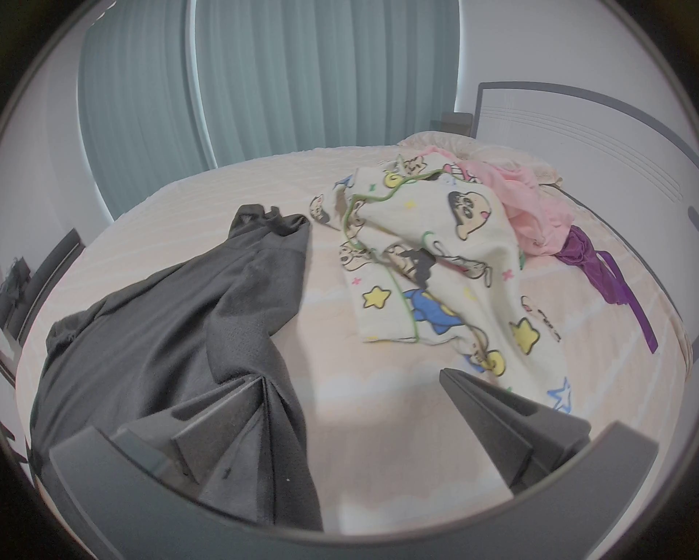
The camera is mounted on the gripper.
Tell me: the point at (293,219) or the point at (237,291), which is nearer the camera? Answer: The point at (237,291)
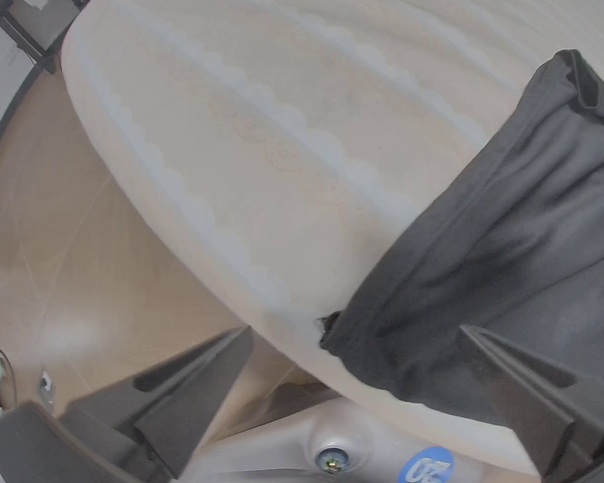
Tell me: the point at (381,393) or the point at (206,130), which is nearer the camera? Answer: The point at (381,393)
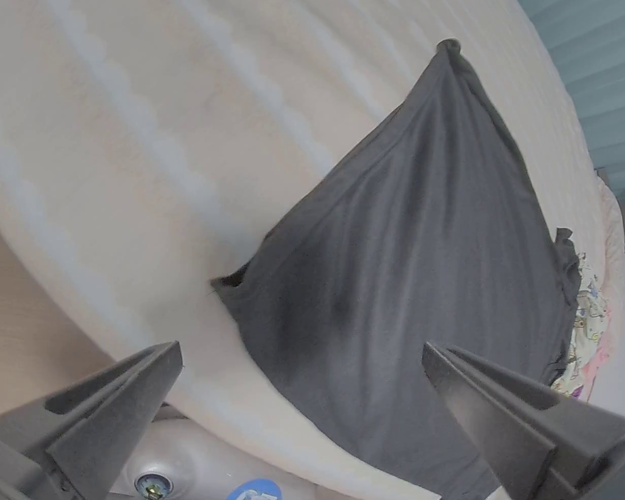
Tell me: the point at (459,196) or the point at (155,54), which is nearer the camera? Answer: The point at (155,54)
